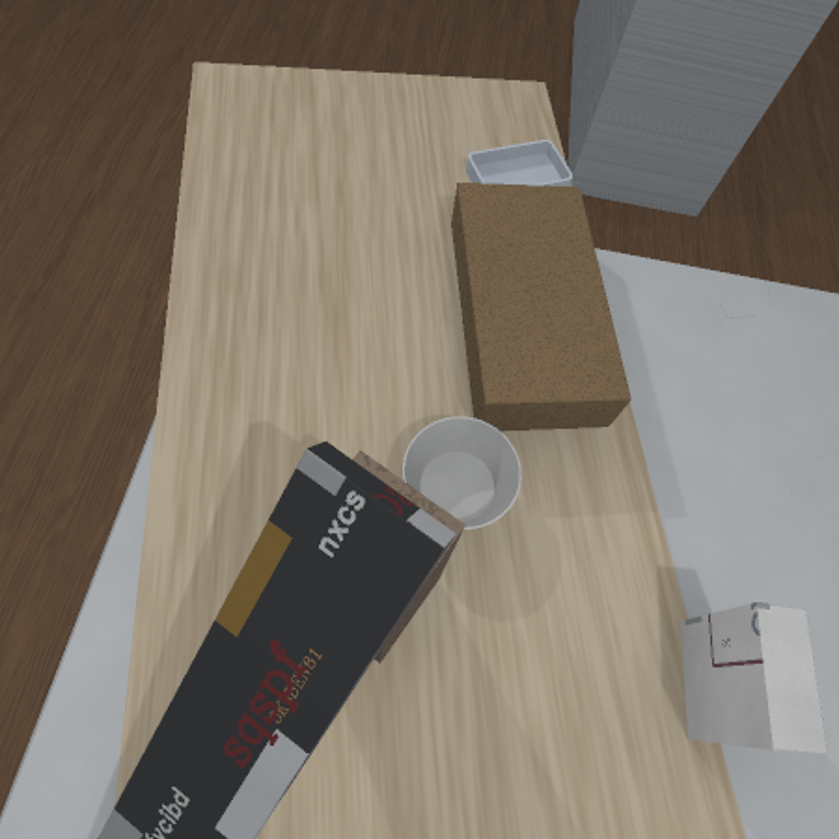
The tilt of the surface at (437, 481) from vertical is 90°.
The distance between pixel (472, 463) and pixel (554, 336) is 0.081 meters.
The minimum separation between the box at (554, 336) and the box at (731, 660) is 0.109 meters.
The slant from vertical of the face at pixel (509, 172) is 90°.
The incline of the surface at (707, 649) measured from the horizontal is 90°.
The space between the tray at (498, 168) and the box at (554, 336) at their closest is 0.015 meters.
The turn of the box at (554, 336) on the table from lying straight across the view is 86°.
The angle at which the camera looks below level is 64°.
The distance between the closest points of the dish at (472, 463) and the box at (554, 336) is 0.005 meters.
